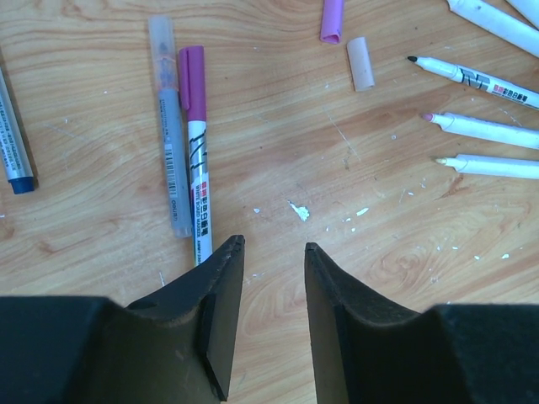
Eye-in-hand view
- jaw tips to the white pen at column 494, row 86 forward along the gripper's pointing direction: 12.8 centimeters.
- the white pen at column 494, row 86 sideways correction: Right by 14.9 centimeters.
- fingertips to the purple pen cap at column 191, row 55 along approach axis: 9.2 centimeters.
